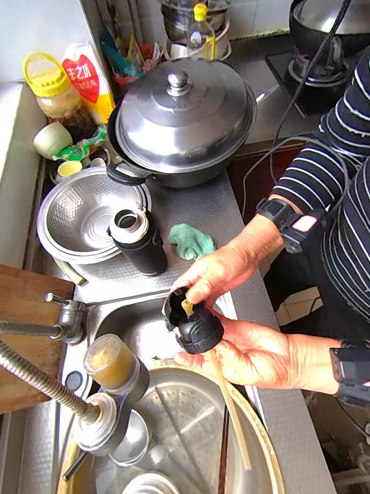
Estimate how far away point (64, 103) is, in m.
0.58
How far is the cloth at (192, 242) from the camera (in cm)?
53.9
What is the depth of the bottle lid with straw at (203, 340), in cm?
27.6
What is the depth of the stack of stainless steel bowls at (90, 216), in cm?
55.9
